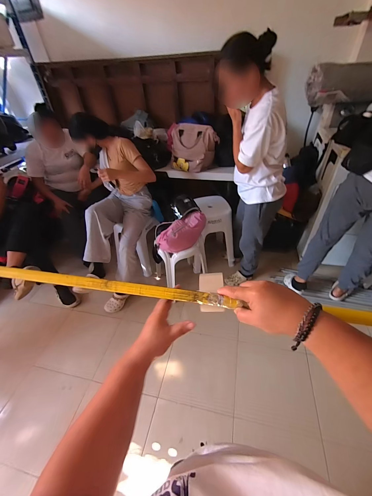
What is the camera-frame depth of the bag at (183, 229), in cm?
140.8
